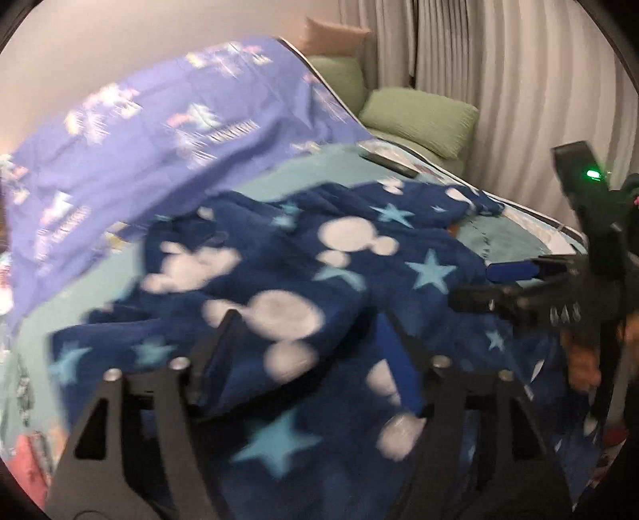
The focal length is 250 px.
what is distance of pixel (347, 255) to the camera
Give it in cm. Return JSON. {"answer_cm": 26}
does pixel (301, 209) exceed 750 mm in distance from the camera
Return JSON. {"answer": false}
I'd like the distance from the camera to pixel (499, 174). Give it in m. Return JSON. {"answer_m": 0.88}
